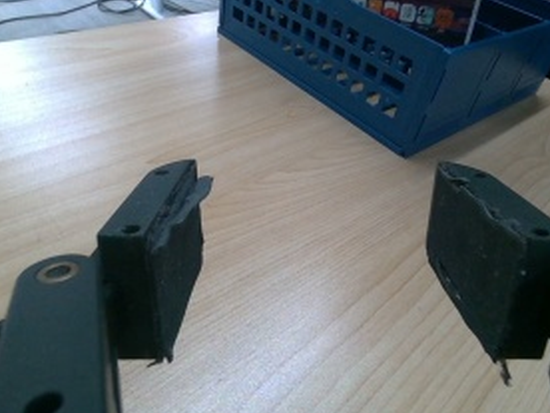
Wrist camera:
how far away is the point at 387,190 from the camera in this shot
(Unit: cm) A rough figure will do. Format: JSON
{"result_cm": 30}

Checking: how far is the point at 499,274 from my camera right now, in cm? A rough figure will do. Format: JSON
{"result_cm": 8}

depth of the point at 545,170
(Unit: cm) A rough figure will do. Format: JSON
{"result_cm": 35}

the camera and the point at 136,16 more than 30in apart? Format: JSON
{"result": true}

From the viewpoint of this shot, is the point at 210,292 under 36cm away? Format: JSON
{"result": true}

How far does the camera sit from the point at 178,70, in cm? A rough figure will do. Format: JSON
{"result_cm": 38}

